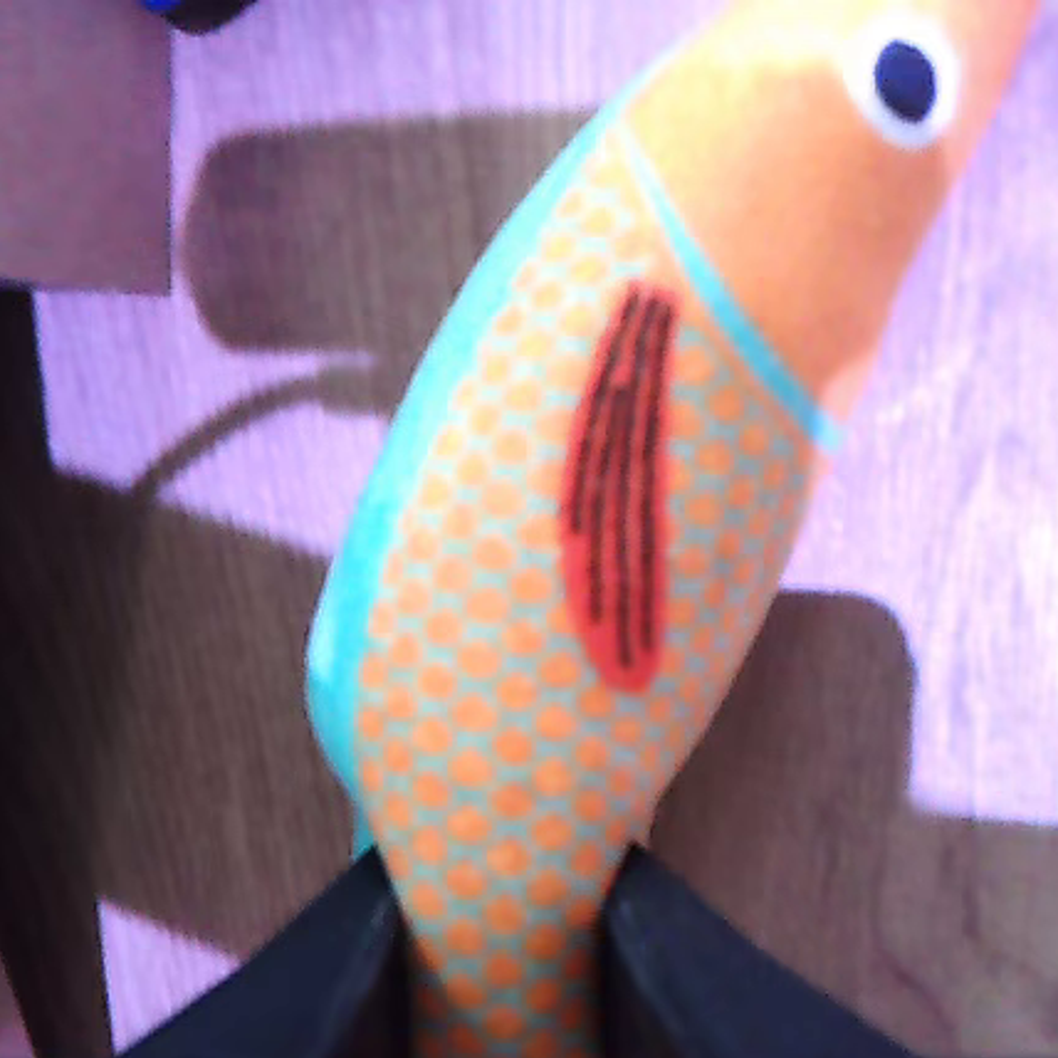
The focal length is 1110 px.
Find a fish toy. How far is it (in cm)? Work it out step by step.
Location: (609, 621)
Edge pixels: (375, 469), (766, 608)
Span in the image = √((766 - 375)² + (608 - 469)²) = 415 px
Actual span ≈ 4.4 cm
Distance from the camera = focal length · actual span / span in the image = 1110 · 4.4 / 415 = 11.8 cm
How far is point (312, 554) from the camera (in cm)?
17.1
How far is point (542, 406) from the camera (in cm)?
10.7
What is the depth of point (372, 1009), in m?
0.095
